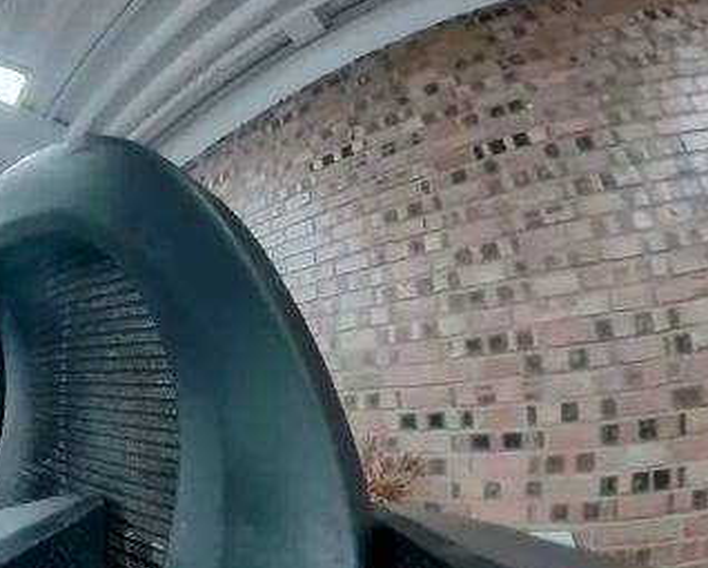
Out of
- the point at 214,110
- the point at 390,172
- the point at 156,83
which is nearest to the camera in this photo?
the point at 390,172

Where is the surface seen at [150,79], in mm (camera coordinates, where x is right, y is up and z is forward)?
(-1079, 1262, 1602)

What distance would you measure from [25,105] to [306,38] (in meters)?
1.798

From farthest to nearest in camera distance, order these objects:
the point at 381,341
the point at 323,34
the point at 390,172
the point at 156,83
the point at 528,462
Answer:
the point at 323,34, the point at 156,83, the point at 390,172, the point at 381,341, the point at 528,462

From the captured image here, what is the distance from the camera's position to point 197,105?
1.680 metres

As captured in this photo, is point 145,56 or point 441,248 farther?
point 145,56

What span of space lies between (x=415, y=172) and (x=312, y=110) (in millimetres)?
546

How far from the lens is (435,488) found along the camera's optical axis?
834mm

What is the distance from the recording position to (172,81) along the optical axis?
4.222ft

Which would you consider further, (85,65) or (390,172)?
(85,65)

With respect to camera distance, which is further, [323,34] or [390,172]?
[323,34]

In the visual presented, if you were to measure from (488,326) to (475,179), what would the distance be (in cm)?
41.8

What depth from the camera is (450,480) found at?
82.9 cm

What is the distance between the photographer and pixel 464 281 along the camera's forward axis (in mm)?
957

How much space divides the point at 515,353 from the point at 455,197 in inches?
18.03

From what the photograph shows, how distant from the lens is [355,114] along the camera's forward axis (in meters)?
1.244

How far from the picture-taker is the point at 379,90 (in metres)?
1.230

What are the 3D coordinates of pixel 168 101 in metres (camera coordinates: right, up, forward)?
(-0.826, 0.928, 1.387)

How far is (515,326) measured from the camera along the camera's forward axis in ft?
2.894

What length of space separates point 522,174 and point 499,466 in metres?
0.763

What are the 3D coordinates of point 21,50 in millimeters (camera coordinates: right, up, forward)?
(-1627, 1408, 1077)

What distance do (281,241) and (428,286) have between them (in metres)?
0.552

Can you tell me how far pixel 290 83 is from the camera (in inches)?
56.02
